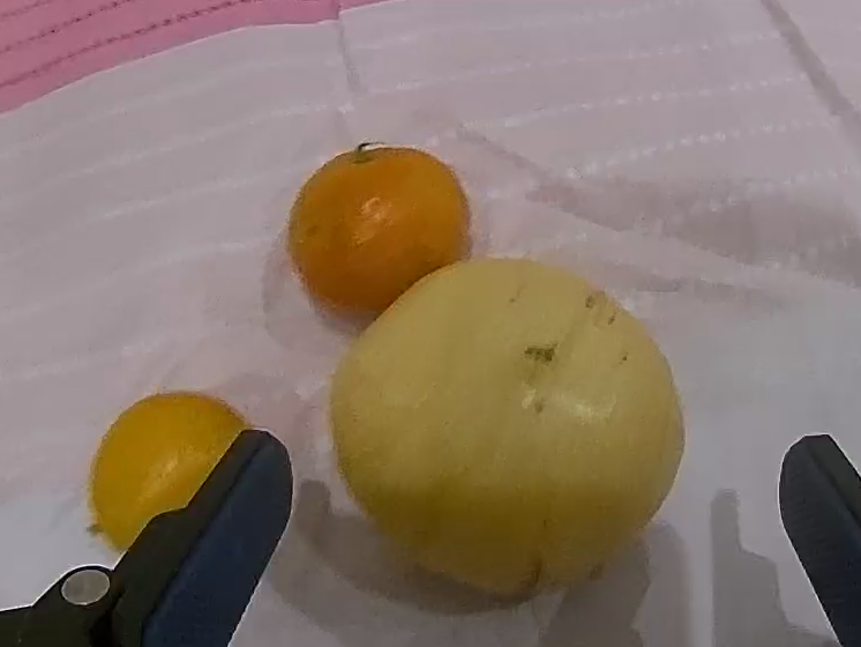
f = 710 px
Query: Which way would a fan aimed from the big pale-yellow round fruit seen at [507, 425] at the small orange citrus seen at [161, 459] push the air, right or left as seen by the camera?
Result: left
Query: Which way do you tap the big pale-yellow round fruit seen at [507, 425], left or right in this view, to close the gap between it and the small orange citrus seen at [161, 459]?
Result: left
